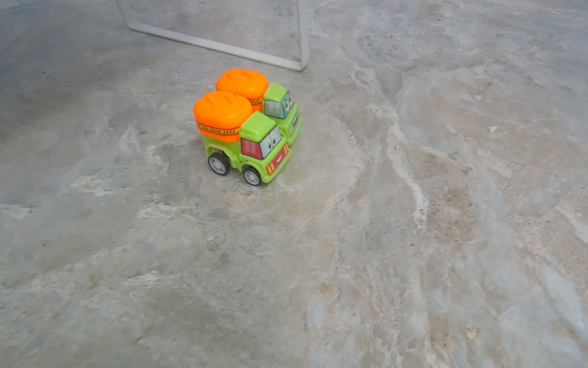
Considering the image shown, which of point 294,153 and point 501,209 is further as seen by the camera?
point 294,153

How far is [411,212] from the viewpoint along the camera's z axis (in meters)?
0.17

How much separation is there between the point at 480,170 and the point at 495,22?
0.27 m

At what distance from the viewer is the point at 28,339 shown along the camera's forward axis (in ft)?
0.47

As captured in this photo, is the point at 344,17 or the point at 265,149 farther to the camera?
the point at 344,17

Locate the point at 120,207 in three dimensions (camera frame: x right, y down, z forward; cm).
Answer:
(-9.3, 1.3, 19.4)

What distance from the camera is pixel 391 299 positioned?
13.9 cm

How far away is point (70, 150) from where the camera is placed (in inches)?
9.27

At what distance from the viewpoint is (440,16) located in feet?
1.27

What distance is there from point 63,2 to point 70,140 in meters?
0.30

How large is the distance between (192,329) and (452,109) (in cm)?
22.7

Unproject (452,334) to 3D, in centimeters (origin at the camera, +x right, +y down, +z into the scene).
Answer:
(6.6, 5.9, 12.4)

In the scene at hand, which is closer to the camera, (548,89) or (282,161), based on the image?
(282,161)

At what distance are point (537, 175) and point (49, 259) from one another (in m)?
0.27

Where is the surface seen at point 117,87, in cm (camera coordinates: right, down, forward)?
(-13.8, -7.0, 29.4)

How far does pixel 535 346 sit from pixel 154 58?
35.0 cm

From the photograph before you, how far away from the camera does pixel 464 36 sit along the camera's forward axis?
0.35m

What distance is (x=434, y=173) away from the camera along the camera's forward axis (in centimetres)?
19.7

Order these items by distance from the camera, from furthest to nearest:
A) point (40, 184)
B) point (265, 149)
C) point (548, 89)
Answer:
point (548, 89) > point (40, 184) > point (265, 149)

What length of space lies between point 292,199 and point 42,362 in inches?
4.87

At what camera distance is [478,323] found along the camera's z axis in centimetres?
12.6

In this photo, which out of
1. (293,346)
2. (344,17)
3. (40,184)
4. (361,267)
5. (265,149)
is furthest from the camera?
(344,17)

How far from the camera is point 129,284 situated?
157mm
